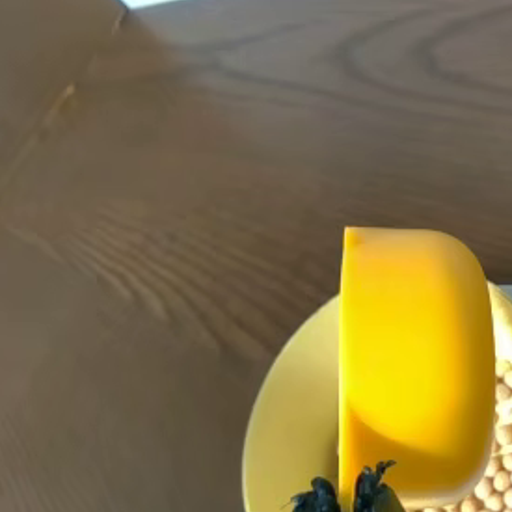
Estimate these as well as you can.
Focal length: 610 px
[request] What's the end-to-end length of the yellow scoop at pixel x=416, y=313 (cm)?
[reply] Looks like 5.5 cm.
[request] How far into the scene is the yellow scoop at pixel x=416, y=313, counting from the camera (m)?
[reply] It's roughly 0.112 m from the lens.
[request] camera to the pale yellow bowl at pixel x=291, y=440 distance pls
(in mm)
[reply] It's 242 mm away.
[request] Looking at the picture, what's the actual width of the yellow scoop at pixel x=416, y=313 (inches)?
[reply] Something like 1.1 in.
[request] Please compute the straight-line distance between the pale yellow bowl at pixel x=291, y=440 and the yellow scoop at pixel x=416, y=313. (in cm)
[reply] They're about 14.3 cm apart.
